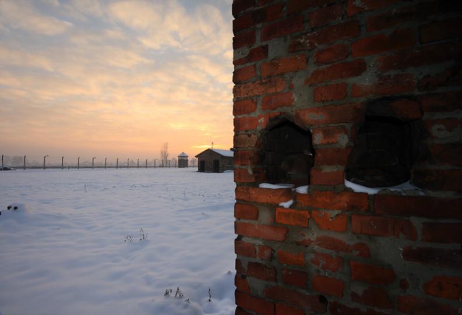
The estimated distance from the weathered brick surface at (260, 231) to the brick at (324, 36) is 30.0 in.
Of the surface at (413, 74) and the weathered brick surface at (260, 231), the one nearer the lens is the surface at (413, 74).
In this image, the depth of the surface at (451, 208) is roughly 31.2 in.
The brick at (324, 36) is at a depth of 37.6 in.
Relative to the camera, the surface at (367, 32) sits at a depth of 35.2 in.
As the crow flies, the surface at (413, 74) to the surface at (367, 32) is 8.0 in.
The z-distance from the camera to the surface at (404, 15) is 33.2 in.
